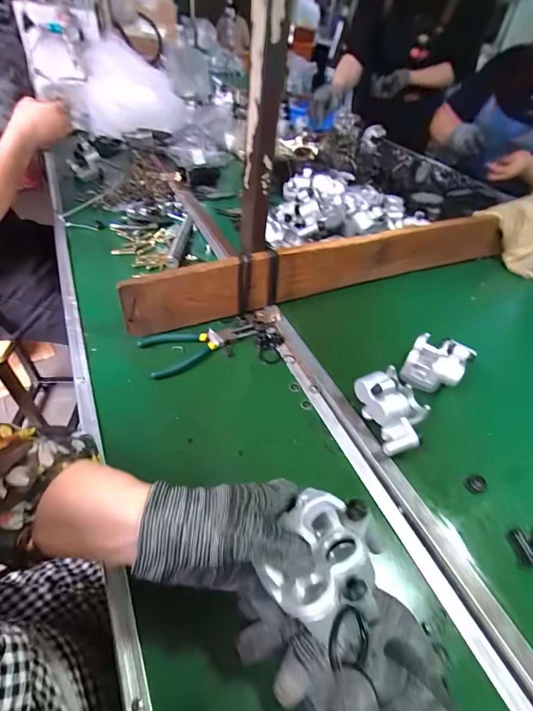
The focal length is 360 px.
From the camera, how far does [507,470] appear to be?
1.389ft

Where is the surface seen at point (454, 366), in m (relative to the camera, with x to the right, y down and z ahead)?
(0.242, 0.014, 0.459)

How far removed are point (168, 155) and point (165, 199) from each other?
0.919ft

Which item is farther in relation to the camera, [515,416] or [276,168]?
[276,168]

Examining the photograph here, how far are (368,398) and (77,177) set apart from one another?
86.8cm

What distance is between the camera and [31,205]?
3.102 ft

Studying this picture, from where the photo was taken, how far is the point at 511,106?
109.5cm

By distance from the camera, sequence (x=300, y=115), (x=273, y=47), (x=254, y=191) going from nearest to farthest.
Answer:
(x=273, y=47)
(x=254, y=191)
(x=300, y=115)

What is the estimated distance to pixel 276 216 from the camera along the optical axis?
0.703 metres

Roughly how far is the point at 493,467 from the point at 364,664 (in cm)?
33.8

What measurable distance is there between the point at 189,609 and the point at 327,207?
0.607 metres

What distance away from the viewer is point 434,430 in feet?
1.444

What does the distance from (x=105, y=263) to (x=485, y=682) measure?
0.719 meters

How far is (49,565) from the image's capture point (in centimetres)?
41.1

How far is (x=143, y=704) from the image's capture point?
10.13 inches

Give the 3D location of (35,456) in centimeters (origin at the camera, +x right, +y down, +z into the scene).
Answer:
(-15.4, 6.7, 23.8)

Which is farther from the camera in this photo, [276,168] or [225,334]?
[276,168]

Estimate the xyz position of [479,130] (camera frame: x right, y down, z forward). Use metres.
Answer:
(0.595, -0.628, 0.996)

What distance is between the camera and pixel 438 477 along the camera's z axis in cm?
40.1

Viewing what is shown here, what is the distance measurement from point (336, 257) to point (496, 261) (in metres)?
0.423

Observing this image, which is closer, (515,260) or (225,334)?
(225,334)

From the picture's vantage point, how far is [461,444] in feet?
1.429

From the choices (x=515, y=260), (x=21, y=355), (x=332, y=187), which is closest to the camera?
(x=332, y=187)
